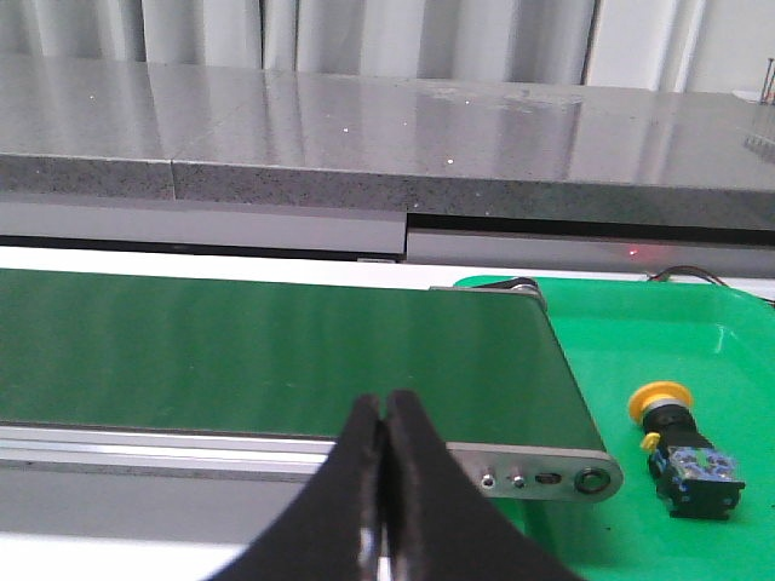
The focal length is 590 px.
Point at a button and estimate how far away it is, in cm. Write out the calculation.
Position in the image: (681, 449)
Opposite edges: (653, 382), (714, 519)
Span in pixels = √((714 - 653)² + (519 - 382)²) = 150 px
Real span ≈ 8.4 cm
Depth = focal length × real span / span in pixels = 590 × 8.4 / 150 = 33.0 cm
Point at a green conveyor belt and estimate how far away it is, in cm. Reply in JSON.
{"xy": [279, 351], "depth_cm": 33.3}
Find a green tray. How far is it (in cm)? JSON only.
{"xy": [678, 339], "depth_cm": 49.8}
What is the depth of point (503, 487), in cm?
27.3
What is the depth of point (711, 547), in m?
0.310
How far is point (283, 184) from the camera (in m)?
0.568
